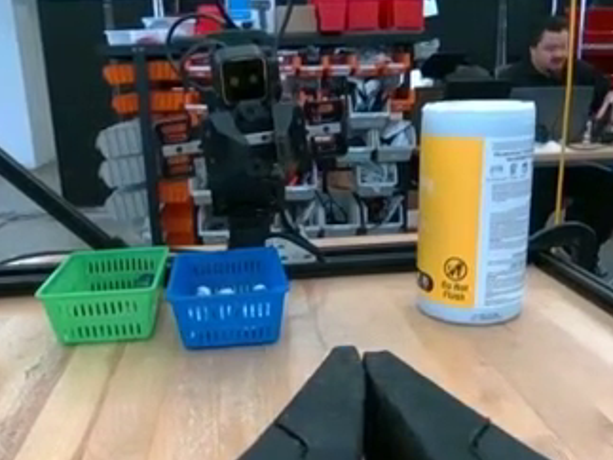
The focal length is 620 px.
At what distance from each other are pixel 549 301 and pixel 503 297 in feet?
0.279

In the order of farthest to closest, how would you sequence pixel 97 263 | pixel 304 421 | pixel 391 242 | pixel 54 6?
1. pixel 54 6
2. pixel 391 242
3. pixel 97 263
4. pixel 304 421

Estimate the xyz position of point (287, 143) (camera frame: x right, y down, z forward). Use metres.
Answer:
(-0.018, -0.078, 0.570)

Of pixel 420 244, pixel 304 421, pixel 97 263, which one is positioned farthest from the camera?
pixel 97 263

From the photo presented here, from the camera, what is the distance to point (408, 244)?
791 millimetres

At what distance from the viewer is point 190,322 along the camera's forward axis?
550 mm

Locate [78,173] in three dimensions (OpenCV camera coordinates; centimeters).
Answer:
(-151.5, -36.9, 410.5)

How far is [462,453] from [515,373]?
46.6 centimetres

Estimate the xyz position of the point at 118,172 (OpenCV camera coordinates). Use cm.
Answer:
(-86.8, -26.5, 285.7)

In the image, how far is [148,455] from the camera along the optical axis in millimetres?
405

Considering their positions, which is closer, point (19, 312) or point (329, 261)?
point (19, 312)

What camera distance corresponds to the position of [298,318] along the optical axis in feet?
2.051

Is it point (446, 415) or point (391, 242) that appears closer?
point (446, 415)

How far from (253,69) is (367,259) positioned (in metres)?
0.274

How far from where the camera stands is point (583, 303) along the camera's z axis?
63.2 centimetres

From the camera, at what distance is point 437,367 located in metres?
0.512

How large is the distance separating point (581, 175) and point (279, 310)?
2280 mm

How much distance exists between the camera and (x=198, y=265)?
2.196ft

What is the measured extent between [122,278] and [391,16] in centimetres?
236.9

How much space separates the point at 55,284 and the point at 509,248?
0.445 meters

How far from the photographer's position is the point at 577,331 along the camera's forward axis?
0.568 m

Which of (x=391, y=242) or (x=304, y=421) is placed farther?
(x=391, y=242)

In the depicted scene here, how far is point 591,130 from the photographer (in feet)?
8.732
